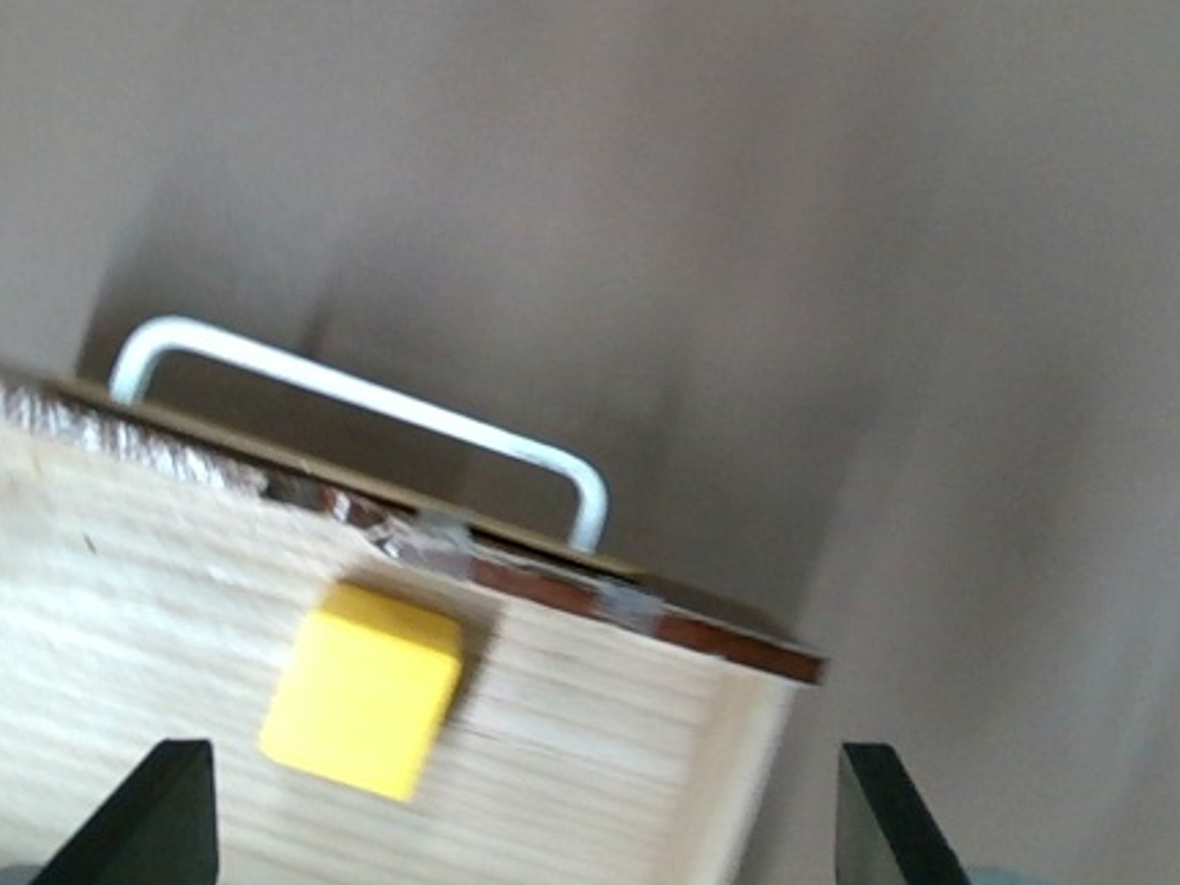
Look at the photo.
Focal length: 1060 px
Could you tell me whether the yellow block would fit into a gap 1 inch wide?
No
